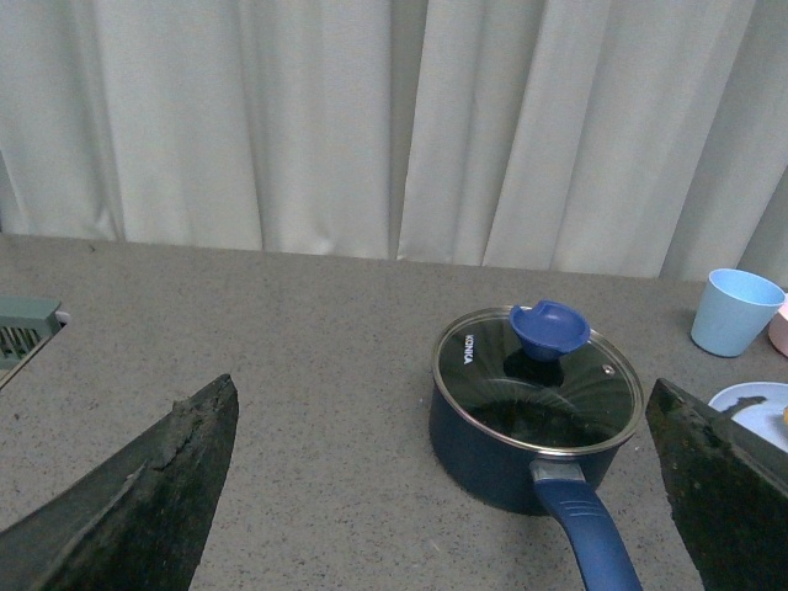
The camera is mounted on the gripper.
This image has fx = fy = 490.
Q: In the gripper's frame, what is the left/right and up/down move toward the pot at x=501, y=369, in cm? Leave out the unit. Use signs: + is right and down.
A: 7.8, 18.0
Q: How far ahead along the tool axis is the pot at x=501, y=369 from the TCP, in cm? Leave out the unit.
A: 24.0
